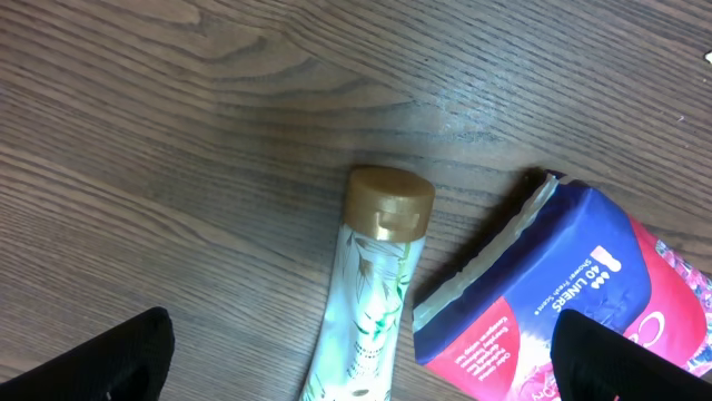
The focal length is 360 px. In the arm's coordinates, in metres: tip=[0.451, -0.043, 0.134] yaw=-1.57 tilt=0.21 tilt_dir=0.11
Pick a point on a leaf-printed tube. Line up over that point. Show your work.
Leaf-printed tube: pixel (389, 194)
Where the gripper would land: (359, 223)
Error right in the image ≈ 0.015 m
Error up in the image ≈ 0.016 m
Image right, in the arm's axes = (cos(yaw), sin(yaw)) = (cos(-1.57), sin(-1.57)) = (0.001, -1.000)
Image up, in the arm's axes = (-sin(yaw), cos(yaw)) = (1.000, 0.001)
Move = error right × image right + error up × image up = 0.015 × (0.001, -1.000) + 0.016 × (1.000, 0.001) = (0.016, -0.015) m
New position = tip + move = (0.451, -0.043) + (0.016, -0.015) = (0.467, -0.058) m
Length of the move = √(0.016² + (-0.015)²) = 0.022 m
Lined up already (within 0.02 m)? 0.022 ≥ 0.02, so no
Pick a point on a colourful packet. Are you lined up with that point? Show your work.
Colourful packet: pixel (574, 257)
Where the gripper would land: (359, 223)
Error right in the image ≈ 0.106 m
Error up in the image ≈ -0.012 m
Image right, in the arm's axes = (cos(yaw), sin(yaw)) = (cos(-1.57), sin(-1.57)) = (0.001, -1.000)
Image up, in the arm's axes = (-sin(yaw), cos(yaw)) = (1.000, 0.001)
Move = error right × image right + error up × image up = 0.106 × (0.001, -1.000) + (-0.012) × (1.000, 0.001) = (-0.012, -0.106) m
New position = tip + move = (0.451, -0.043) + (-0.012, -0.106) = (0.439, -0.149) m
Length of the move = √((-0.012)² + (-0.106)²) = 0.107 m
Lined up (within 0.02 m)? 0.107 ≥ 0.02, so no
